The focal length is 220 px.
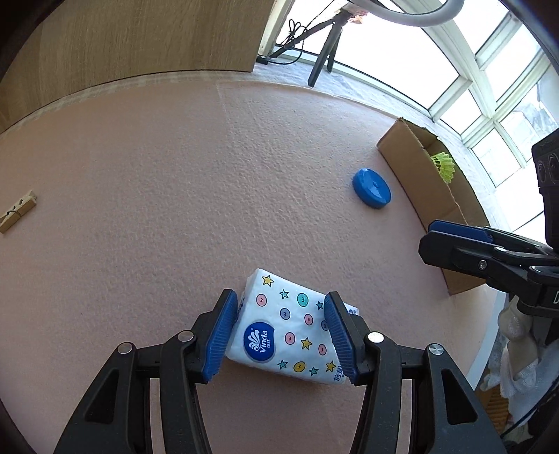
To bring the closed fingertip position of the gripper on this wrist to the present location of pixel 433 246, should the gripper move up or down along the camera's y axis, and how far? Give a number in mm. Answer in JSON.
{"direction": "up", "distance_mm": 31}

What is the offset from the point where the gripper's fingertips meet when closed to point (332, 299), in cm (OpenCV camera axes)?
(2.7, -0.2, -2.1)

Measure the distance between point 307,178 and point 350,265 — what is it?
0.304 feet

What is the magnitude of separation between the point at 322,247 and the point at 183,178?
12.6 cm

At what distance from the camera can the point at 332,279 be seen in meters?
0.164

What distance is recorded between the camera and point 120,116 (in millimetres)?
160

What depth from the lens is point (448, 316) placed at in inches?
7.83

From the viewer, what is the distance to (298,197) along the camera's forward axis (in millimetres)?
187

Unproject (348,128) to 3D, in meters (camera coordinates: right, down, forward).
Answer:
(0.102, -0.167, 0.286)

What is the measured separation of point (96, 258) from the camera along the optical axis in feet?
0.350

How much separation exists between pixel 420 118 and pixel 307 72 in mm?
553

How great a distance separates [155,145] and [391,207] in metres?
0.265

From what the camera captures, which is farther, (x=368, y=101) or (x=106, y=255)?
(x=368, y=101)

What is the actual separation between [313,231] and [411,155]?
7.67 inches

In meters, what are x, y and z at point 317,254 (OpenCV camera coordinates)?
(0.029, 0.012, 0.168)

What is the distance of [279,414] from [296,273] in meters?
0.103

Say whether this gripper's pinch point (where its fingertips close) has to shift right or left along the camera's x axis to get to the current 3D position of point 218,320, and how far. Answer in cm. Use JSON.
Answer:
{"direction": "left", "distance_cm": 2.7}

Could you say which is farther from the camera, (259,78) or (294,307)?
(259,78)

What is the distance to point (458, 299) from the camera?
0.728 feet

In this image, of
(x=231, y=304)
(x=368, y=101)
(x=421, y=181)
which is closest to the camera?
(x=231, y=304)

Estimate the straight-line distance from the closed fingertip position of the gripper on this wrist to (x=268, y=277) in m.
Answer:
0.019

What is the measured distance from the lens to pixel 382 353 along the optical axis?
0.064 meters

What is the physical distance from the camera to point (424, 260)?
100 millimetres

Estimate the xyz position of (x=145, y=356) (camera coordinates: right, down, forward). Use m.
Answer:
(-0.054, 0.047, 0.064)

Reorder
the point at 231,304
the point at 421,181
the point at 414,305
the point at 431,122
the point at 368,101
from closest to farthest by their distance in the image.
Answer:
the point at 231,304
the point at 414,305
the point at 421,181
the point at 368,101
the point at 431,122

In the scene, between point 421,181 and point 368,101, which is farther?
point 368,101

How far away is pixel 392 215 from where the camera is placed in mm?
229
